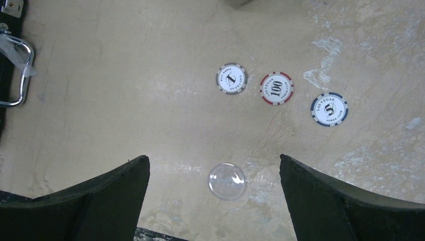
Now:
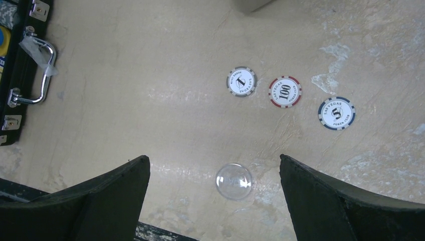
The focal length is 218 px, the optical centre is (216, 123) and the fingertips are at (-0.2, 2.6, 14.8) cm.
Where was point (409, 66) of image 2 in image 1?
[401, 59]
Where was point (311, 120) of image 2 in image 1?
[304, 117]
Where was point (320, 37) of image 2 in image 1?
[311, 31]
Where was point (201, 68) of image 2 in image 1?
[189, 65]
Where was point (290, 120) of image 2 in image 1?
[282, 117]
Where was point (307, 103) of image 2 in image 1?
[299, 100]
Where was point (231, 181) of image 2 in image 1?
[224, 181]
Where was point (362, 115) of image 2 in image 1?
[354, 111]
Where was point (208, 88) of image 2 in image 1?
[197, 86]
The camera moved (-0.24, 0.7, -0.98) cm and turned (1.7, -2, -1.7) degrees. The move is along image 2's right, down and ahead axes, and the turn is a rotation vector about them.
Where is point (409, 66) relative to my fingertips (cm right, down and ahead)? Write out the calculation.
In image 1: (401, 59)
Lens distortion: small
Without the rotation = (401, 59) rotated by (-1.7, 2, 1.7) degrees = (415, 70)
Shift in x = 415 - 409 = 6 px, too small to triangulate
Estimated depth ~ 23.8 cm
Right of the camera ~ 21.3 cm
Down from the camera ~ -6.4 cm
Offset = (right, down, depth) - fingertips = (21.3, -6.4, 23.8) - (-0.2, 2.6, 14.8) = (21.5, -9.0, 9.0) cm
Between the fingers? no
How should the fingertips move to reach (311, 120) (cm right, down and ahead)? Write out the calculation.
In image 1: (304, 117)
Lens distortion: small
Without the rotation = (304, 117) rotated by (-1.7, 2, 1.7) degrees = (313, 126)
Shift in y = 126 - 120 = 6 px, too small to triangulate
Estimated depth ~ 26.8 cm
Right of the camera = (x - centre x) * depth / focal length = (311 - 216) * 26.8 / 218 = 11.7 cm
Down from the camera = (y - centre y) * depth / focal length = (120 - 123) * 26.8 / 218 = -0.4 cm
Offset = (right, down, depth) - fingertips = (11.7, -0.4, 26.8) - (-0.2, 2.6, 14.8) = (11.9, -3.0, 12.0) cm
Between the fingers? no
